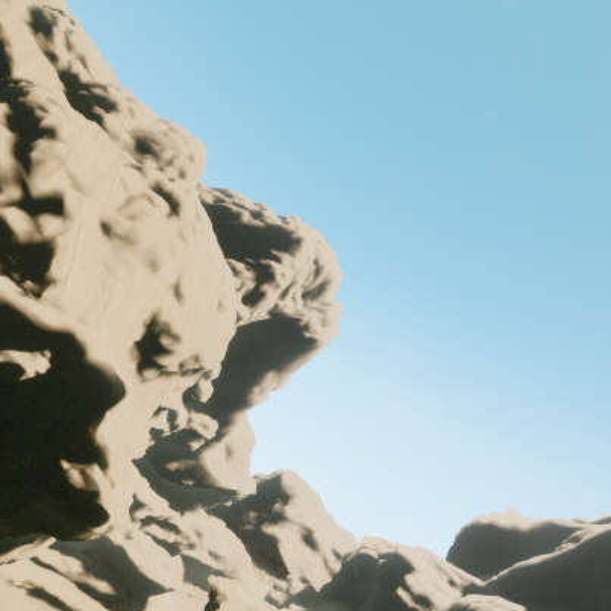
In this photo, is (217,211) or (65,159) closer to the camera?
(65,159)

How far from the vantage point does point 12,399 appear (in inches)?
792

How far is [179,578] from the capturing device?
212 feet

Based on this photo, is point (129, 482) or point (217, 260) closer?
point (129, 482)

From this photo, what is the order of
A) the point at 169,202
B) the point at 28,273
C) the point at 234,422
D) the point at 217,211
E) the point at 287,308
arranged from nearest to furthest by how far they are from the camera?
the point at 28,273 → the point at 169,202 → the point at 217,211 → the point at 287,308 → the point at 234,422

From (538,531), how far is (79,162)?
71.5m

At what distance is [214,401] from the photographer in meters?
68.1

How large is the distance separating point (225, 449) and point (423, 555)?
3354 centimetres

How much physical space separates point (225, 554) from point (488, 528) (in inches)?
1560

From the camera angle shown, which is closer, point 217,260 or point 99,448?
point 99,448

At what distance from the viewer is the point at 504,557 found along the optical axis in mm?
70564

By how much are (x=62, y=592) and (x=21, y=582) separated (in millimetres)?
3656

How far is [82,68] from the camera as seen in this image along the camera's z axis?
44.5 m

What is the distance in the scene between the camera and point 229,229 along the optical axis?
5586 cm

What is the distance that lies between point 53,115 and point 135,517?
4442 centimetres

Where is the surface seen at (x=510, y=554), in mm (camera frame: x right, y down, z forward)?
(29649, 35443, 70345)

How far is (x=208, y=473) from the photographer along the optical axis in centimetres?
7123

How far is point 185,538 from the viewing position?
67.8 m

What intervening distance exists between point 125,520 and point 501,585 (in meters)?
43.9

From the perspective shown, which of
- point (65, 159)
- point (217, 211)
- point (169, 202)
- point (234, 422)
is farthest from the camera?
point (234, 422)

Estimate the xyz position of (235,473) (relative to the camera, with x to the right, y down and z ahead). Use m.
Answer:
(-10.18, 24.93, 75.82)

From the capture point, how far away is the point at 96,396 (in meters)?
21.3

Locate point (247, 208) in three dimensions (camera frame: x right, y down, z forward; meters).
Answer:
(-6.79, -11.96, 58.57)
